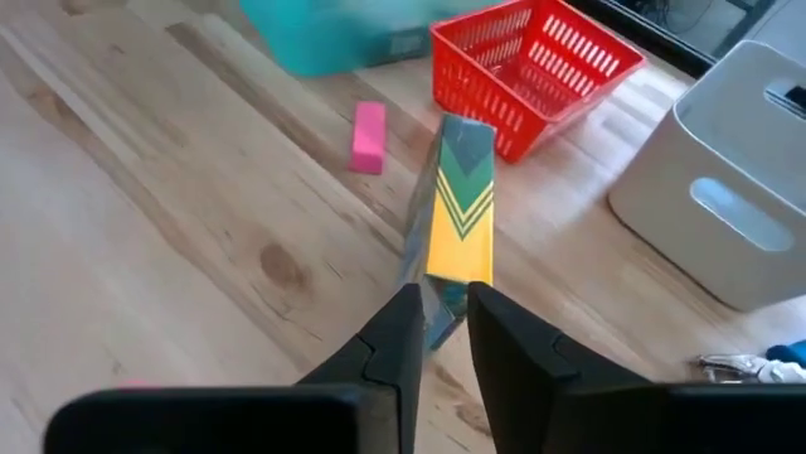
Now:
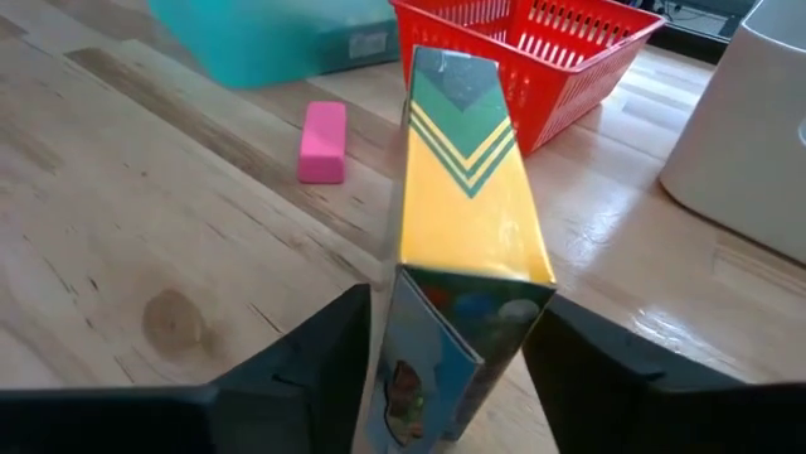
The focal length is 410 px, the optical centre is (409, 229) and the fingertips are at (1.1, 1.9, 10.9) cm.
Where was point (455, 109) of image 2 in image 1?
[462, 174]
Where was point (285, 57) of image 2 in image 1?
[339, 53]
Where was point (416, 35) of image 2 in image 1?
[446, 74]
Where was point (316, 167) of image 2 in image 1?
[364, 161]
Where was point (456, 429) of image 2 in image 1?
[437, 345]
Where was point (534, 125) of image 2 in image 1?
[521, 146]
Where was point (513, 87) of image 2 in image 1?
[511, 119]
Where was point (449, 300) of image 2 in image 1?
[443, 289]
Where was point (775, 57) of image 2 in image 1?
[684, 141]
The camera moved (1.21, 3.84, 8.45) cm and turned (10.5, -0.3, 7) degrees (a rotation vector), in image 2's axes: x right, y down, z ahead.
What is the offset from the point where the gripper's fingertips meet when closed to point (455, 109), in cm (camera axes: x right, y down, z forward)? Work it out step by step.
In image 1: (462, 174)
Lens distortion: small
Without the rotation = (462, 174) rotated by (-10.5, 0.3, -7) degrees = (461, 243)
Disparity in y = 243 − 109 = 134 px
Pixels from centre = 243 − 229 = 14 px
Depth = (focal length × move down − pixels from centre × move ahead) ÷ disparity = (410 × 3.84 − 14 × 8.45) ÷ 134 = (1574.4 − 118.3) ÷ 134 = 1456.1 ÷ 134 = 10.9 cm
Right of the camera = (x − centre x) × depth ÷ focal length = (455 − 409) × 10.9 ÷ 410 = 1.2 cm
Down from the camera = (y − centre y) × depth ÷ focal length = (109 − 229) × 10.9 ÷ 410 = -3.2 cm
Offset = (right, down, depth) − fingertips = (1.2, -3.2, 10.9) − (1.1, 1.9, 10.9) = (0.1, -5.1, 0.0) cm
Is that point where the fingertips would close? no
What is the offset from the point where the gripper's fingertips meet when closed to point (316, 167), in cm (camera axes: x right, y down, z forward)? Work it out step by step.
In image 1: (364, 161)
Lens distortion: small
Without the rotation = (364, 161) rotated by (-10.5, 0.3, -7) degrees = (363, 242)
Disparity in y = 242 − 167 = 75 px
Pixels from centre = 242 − 229 = 13 px
Depth = (focal length × move down − pixels from centre × move ahead) ÷ disparity = (410 × 3.84 − 13 × 8.45) ÷ 75 = (1574.4 − 109.85) ÷ 75 = 1464.55 ÷ 75 = 19.5 cm
Right of the camera = (x − centre x) × depth ÷ focal length = (316 − 409) × 19.5 ÷ 410 = -4.4 cm
Down from the camera = (y − centre y) × depth ÷ focal length = (167 − 229) × 19.5 ÷ 410 = -2.9 cm
Offset = (right, down, depth) − fingertips = (-4.4, -2.9, 19.5) − (1.1, 1.9, 10.9) = (-5.5, -4.8, 8.6) cm
Is that point where the fingertips would close? no
